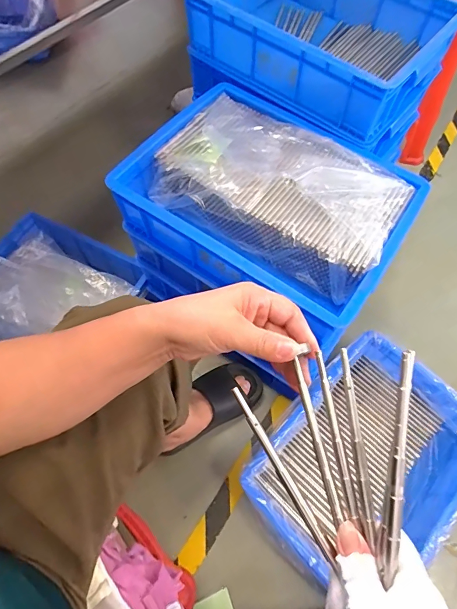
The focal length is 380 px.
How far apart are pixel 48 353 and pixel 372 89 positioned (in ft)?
1.792

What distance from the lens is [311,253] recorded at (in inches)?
21.76

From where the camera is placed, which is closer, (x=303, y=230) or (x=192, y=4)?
(x=303, y=230)

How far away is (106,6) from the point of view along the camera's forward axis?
126.1 centimetres

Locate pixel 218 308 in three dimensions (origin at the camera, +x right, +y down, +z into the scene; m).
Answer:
(-0.008, 0.003, 0.315)

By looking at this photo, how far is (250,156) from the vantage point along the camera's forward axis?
58.2 cm

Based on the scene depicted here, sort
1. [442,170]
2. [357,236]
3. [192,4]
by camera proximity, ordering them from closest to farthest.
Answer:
[357,236]
[192,4]
[442,170]

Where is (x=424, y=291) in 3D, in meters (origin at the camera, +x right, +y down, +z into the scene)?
(0.522, -0.036, 0.998)

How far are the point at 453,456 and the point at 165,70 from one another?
129.9 cm

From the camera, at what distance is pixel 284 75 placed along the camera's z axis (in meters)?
0.635

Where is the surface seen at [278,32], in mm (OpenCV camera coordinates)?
(80, -429, 585)

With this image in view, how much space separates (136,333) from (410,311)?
0.878m

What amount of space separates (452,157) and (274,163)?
872 millimetres

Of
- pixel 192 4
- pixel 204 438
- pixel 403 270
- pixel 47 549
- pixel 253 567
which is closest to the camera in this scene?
pixel 47 549

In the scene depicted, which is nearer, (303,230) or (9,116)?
(303,230)

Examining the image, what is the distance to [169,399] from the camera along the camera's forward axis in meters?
0.439

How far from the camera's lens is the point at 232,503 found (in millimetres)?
747

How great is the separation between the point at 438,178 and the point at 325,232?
799 millimetres

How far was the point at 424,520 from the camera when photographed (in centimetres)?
68.4

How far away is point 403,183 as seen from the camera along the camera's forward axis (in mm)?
571

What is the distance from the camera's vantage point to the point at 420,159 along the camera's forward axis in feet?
3.609

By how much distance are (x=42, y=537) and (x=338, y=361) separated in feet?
1.868
